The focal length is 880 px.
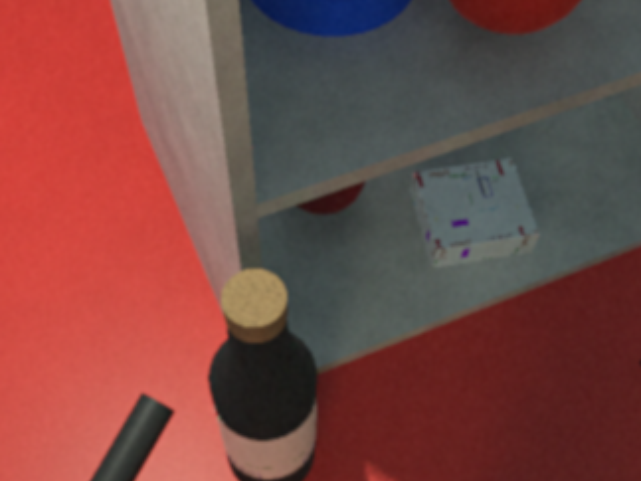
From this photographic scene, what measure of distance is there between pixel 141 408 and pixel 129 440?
0.02 meters

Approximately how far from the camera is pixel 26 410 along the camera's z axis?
61.0cm

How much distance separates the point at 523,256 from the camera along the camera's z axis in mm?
667

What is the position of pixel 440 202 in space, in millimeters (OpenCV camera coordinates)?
(90, -28, 658)

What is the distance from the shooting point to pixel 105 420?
0.61 metres

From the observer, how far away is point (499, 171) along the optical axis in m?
0.67

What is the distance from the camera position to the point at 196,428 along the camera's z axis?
1.986 ft

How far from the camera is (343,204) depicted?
65.1cm

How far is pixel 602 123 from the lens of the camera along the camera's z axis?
2.412 ft

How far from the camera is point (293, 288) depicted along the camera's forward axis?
650 mm

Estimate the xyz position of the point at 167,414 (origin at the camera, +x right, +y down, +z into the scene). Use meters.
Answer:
(-0.086, 0.097, 0.486)

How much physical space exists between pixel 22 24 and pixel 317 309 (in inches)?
15.41

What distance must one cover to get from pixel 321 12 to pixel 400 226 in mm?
256
